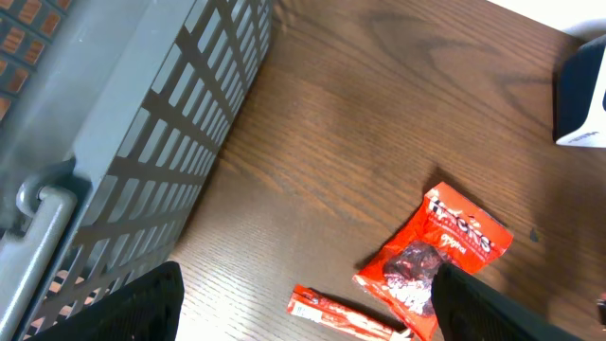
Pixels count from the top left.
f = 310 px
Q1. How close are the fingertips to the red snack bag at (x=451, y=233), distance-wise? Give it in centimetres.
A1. 30.4 cm

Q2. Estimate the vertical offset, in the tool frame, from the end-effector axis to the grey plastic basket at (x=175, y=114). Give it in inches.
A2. up: 0.8 in

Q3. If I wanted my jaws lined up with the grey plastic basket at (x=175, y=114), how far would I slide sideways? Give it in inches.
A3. left: 3.1 in

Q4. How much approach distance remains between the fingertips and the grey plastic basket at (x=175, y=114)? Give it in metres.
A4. 0.111 m

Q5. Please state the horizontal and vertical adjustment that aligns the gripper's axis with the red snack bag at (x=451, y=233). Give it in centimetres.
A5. right: 16.5 cm and down: 14.4 cm

